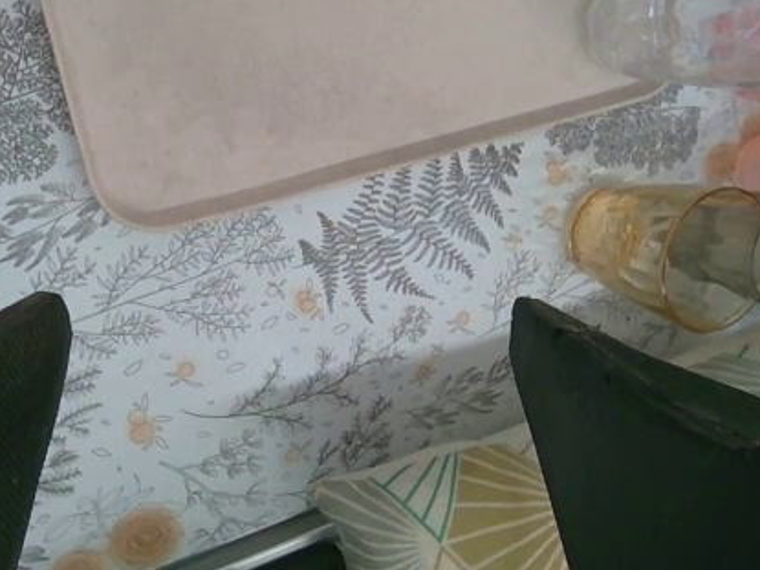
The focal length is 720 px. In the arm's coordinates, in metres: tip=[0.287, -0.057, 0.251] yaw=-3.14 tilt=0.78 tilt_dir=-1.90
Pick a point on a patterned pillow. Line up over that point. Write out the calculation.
Patterned pillow: pixel (447, 528)
Going straight down, the gripper lands at: (148, 194)
Gap right in the picture ~ 0.134 m
Gap up in the picture ~ -0.165 m
Picture right, in the arm's axes = (cos(yaw), sin(yaw)) = (cos(-3.14), sin(-3.14)) = (-1.000, -0.002)
Picture up, in the arm's axes = (-sin(yaw), cos(yaw)) = (0.002, -1.000)
Move = gap right * picture right + gap up * picture up = 0.134 * (-1.000, -0.002) + (-0.165) * (0.002, -1.000) = (-0.134, 0.165) m
Goal = tip + move = (0.287, -0.057) + (-0.134, 0.165) = (0.153, 0.108) m
Length of the move = sqrt((-0.134)**2 + 0.165**2) = 0.213 m
Lined up before moving (within 0.02 m)? 0.213 >= 0.02, so no
